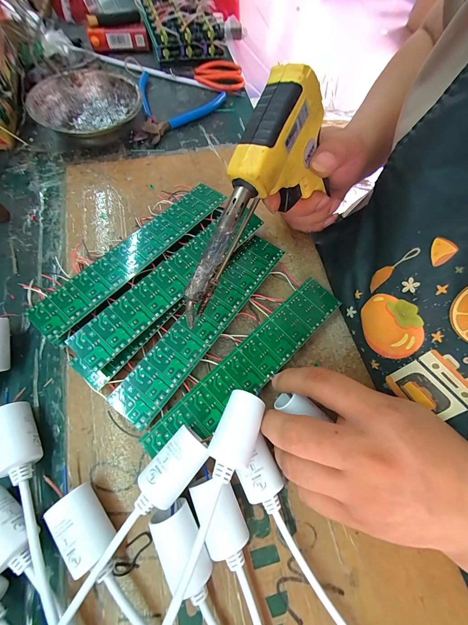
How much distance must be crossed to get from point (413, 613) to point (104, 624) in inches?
7.87

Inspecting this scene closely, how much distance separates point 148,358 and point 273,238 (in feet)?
0.601

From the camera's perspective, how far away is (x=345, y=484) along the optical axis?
0.458ft

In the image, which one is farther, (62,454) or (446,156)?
(62,454)

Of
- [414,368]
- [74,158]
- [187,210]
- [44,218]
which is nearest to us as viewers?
[414,368]

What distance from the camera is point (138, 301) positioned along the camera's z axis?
21.8 cm

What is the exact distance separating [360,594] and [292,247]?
284 mm

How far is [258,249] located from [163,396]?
16.3 centimetres

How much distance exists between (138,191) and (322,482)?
0.329 meters

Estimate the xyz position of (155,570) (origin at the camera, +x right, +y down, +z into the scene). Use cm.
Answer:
(-5.3, 17.4, 17.5)

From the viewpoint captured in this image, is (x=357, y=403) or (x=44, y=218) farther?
(x=44, y=218)

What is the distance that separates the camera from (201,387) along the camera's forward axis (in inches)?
8.15

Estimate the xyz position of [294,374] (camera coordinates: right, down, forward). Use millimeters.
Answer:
(43, 43, 181)

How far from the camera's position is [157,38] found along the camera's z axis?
1.260ft

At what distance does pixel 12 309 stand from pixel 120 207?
0.148 meters

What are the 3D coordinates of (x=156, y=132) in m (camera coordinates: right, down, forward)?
(-0.101, -0.236, 0.339)

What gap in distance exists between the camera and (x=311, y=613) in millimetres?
168

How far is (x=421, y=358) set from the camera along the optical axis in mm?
182

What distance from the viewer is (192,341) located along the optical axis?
221 millimetres

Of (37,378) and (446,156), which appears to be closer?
(446,156)

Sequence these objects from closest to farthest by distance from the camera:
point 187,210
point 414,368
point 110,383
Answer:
point 414,368 < point 110,383 < point 187,210

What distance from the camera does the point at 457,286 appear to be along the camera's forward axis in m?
0.169

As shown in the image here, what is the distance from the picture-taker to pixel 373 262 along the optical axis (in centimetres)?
21.3
